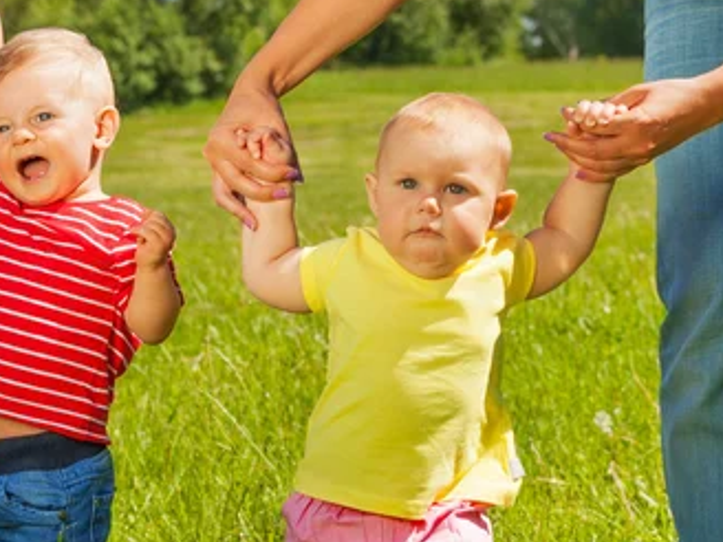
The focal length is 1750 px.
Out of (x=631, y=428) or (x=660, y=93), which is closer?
(x=660, y=93)

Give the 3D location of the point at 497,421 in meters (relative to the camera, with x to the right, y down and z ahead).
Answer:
(0.22, 0.25, 2.87)

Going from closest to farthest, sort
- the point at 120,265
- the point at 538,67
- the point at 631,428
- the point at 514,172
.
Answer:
the point at 120,265 < the point at 631,428 < the point at 514,172 < the point at 538,67

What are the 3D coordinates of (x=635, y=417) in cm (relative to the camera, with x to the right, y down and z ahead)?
(75, 40, 476)

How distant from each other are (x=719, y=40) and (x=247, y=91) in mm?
854

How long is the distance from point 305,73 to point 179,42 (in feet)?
182

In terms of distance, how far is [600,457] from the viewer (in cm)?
440

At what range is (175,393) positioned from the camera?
5.08m

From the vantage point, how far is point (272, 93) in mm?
2728

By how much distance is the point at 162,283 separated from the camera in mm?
2922

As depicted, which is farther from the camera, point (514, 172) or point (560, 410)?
point (514, 172)

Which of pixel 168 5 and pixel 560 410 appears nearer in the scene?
pixel 560 410

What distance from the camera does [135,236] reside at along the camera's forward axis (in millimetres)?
3014

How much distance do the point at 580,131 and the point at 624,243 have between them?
634cm

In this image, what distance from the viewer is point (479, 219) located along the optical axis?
2.71 meters

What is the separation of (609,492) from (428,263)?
5.07 feet

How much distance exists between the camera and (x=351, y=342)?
274 cm

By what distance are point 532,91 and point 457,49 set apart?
21.5 meters

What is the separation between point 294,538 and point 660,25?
3.71 feet

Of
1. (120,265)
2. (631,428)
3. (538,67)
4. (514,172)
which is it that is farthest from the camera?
(538,67)

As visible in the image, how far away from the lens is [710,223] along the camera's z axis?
2.98 meters

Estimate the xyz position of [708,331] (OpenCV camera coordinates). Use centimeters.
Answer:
(60, 10, 300)

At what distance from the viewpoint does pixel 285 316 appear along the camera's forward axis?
6304 millimetres
